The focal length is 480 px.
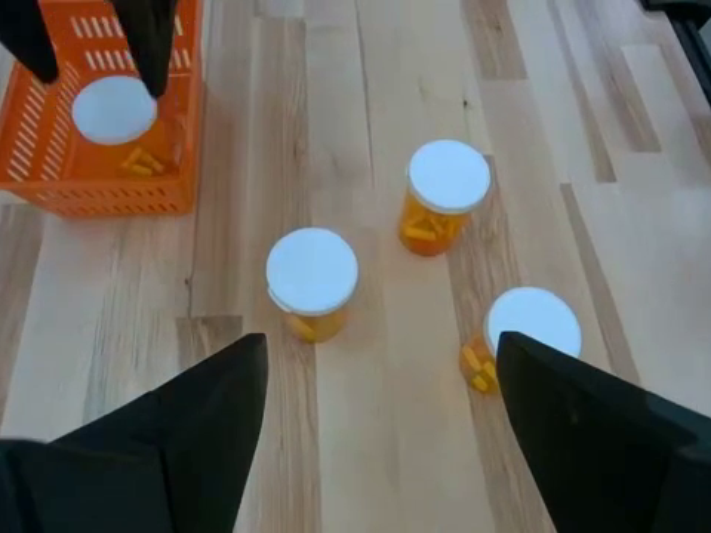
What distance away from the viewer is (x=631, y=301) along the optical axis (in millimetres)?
310

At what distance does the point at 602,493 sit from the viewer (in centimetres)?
7.0

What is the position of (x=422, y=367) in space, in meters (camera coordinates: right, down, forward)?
(0.039, 0.060, 0.284)

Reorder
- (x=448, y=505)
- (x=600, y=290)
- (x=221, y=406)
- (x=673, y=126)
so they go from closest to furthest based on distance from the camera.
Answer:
1. (x=221, y=406)
2. (x=448, y=505)
3. (x=600, y=290)
4. (x=673, y=126)

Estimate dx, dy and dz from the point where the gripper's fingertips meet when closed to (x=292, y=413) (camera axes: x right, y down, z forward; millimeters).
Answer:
(-43, 63, 159)

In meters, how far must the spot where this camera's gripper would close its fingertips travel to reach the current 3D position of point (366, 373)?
0.176

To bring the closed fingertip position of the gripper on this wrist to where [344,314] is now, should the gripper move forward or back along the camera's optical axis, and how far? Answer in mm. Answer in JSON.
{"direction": "forward", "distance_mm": 173}

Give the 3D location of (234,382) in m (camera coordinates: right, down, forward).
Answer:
(-0.021, 0.020, 0.083)

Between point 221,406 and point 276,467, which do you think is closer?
point 221,406

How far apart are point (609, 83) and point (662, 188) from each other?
10.1 cm

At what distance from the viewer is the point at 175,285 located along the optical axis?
296 millimetres

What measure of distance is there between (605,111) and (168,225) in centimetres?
33.7

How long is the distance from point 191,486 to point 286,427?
8.17 inches

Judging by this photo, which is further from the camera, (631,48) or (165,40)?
(631,48)

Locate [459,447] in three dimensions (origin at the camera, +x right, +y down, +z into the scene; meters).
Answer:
(0.058, 0.101, 0.267)

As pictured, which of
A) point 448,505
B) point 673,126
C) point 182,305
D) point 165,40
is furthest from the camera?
point 673,126

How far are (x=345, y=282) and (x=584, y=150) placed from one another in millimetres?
235

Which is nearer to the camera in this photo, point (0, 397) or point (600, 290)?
point (0, 397)

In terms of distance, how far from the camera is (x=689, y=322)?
0.307m

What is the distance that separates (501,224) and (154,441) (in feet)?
0.986

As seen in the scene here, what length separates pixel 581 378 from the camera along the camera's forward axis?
80 millimetres

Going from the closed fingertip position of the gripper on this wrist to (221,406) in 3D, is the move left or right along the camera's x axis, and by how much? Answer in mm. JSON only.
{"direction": "left", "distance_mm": 29}

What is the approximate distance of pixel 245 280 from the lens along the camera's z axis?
300mm

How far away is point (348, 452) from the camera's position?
26.2 cm

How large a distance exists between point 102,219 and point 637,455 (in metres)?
0.326

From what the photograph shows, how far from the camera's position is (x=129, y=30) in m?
0.209

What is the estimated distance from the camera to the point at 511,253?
320 mm
